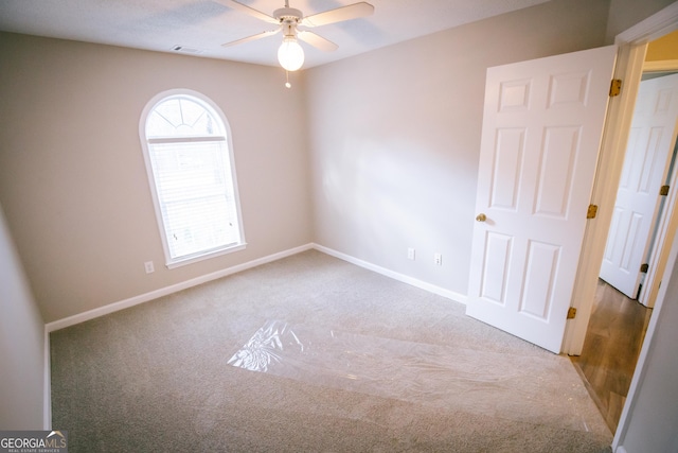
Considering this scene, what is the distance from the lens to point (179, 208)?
11.3 ft

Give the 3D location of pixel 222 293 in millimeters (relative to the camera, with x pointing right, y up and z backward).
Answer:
(-1338, -770, -3432)

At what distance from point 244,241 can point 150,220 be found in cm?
111

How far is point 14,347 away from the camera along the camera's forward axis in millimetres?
1606

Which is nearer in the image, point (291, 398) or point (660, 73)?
point (291, 398)

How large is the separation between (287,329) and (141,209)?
2009mm

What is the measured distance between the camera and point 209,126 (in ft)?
11.6

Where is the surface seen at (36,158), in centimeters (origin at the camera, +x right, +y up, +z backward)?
(-260, 58, -256)

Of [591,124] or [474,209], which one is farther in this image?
[474,209]

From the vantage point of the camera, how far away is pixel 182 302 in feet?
10.7

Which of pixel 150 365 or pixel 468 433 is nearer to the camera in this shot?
pixel 468 433

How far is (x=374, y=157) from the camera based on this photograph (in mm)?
3527

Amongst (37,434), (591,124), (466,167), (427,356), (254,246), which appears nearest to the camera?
(37,434)

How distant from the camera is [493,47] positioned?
95.0 inches

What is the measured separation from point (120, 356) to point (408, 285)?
2.82 m

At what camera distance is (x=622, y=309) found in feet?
9.36

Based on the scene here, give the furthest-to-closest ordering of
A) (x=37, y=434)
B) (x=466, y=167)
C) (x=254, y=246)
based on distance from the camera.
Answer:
(x=254, y=246) → (x=466, y=167) → (x=37, y=434)

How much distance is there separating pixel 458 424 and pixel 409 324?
1.02 meters

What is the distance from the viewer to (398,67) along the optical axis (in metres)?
3.04

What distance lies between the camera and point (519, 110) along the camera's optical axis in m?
2.19

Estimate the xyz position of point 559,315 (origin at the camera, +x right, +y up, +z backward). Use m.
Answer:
(1.65, -0.67, -2.22)

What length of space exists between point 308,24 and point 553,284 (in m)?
2.44

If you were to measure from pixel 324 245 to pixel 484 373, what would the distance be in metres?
2.86
